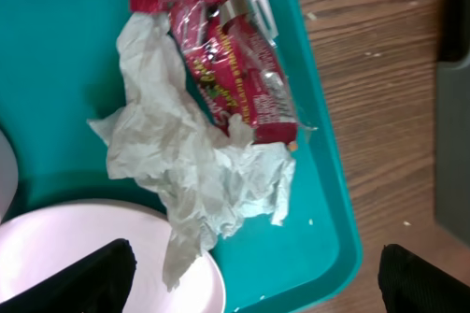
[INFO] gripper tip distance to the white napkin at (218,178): 9.0 centimetres
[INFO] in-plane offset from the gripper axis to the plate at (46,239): left 15.3 centimetres / down 8.3 centimetres
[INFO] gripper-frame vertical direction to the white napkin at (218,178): down
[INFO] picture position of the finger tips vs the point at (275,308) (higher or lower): higher
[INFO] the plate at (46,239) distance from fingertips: 19.8 centimetres
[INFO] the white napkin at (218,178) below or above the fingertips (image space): above
